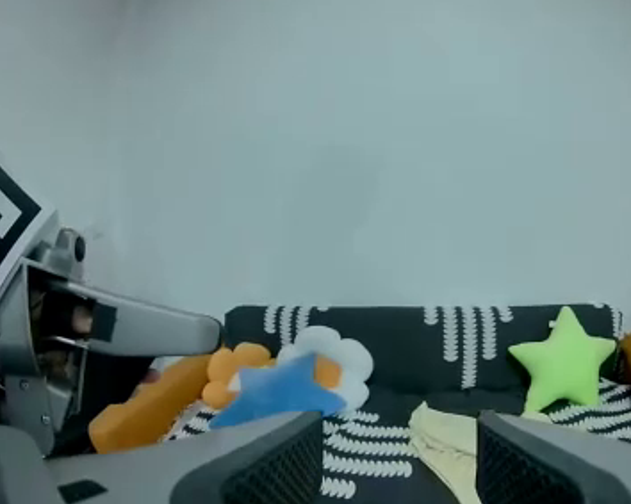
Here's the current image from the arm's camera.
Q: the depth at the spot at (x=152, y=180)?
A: 125.5cm
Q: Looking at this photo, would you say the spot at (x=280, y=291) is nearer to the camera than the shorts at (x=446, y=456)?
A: no
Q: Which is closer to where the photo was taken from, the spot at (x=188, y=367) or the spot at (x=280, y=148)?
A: the spot at (x=188, y=367)
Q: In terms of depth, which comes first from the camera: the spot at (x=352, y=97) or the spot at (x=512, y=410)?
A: the spot at (x=512, y=410)
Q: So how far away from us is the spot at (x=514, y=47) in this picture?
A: 68.1cm
